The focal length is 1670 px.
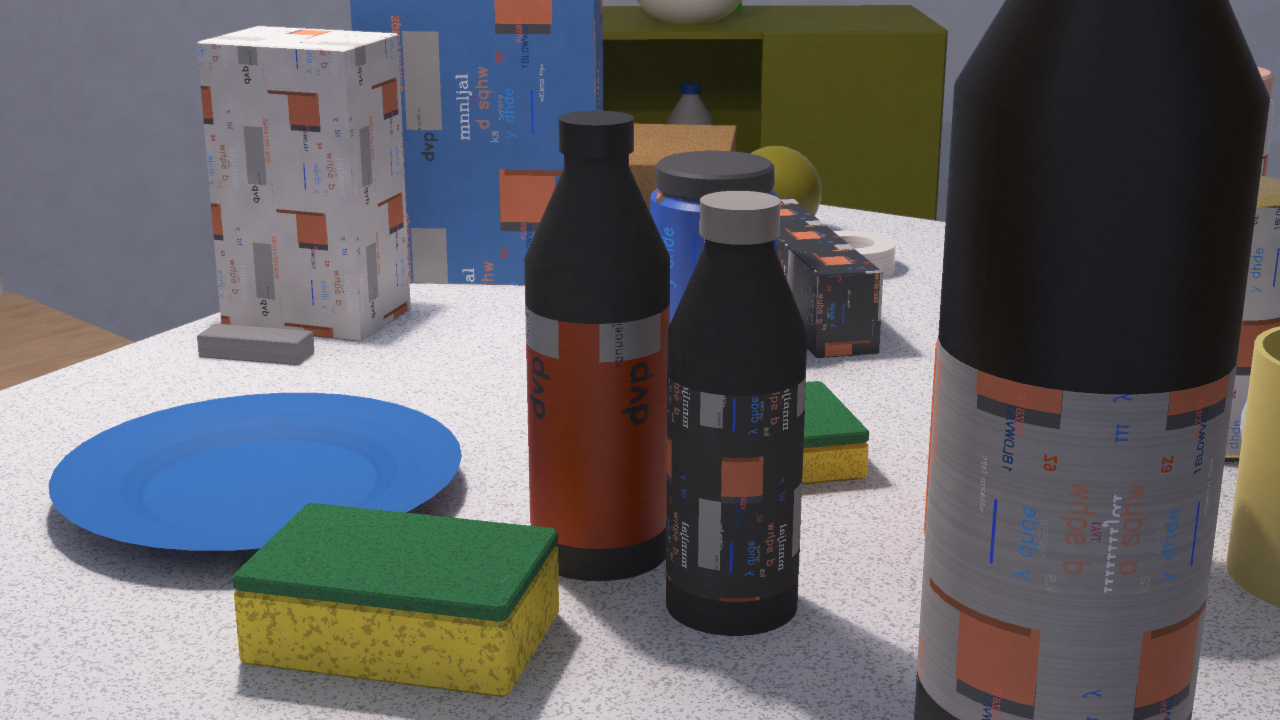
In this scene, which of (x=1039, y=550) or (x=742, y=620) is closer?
(x=1039, y=550)

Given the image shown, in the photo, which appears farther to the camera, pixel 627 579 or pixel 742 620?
pixel 627 579

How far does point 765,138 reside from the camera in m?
2.38

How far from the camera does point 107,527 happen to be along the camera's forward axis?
0.71 m

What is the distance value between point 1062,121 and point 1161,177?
0.099 feet

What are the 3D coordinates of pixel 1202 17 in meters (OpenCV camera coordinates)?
(0.151, -0.092, 0.448)

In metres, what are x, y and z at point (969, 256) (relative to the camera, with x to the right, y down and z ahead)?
(0.095, -0.030, 0.480)

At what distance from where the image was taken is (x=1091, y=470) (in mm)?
473

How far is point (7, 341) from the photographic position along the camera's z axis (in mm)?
2140

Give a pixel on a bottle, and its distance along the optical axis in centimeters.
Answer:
[598, 359], 66.4 centimeters

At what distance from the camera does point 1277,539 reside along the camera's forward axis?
66.9 cm

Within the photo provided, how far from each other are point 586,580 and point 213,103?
1.407 feet

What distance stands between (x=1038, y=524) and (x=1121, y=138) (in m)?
0.12

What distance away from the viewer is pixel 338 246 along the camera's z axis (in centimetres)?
97.3

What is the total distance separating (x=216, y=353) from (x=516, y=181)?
0.23m

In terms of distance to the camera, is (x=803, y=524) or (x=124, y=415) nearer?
(x=803, y=524)

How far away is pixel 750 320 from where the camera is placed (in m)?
0.61

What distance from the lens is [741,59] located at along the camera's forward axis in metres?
2.63
